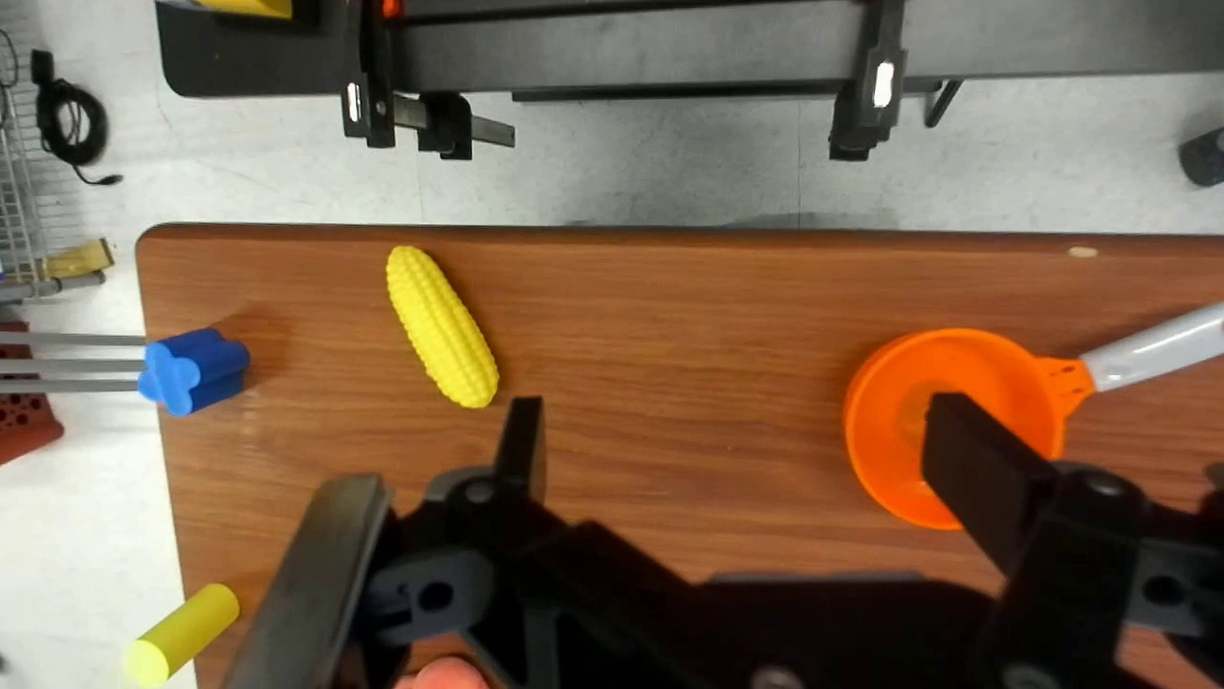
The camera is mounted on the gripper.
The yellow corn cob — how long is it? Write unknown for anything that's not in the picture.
93 mm
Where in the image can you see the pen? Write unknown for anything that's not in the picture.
unknown
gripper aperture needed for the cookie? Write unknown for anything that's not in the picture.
unknown
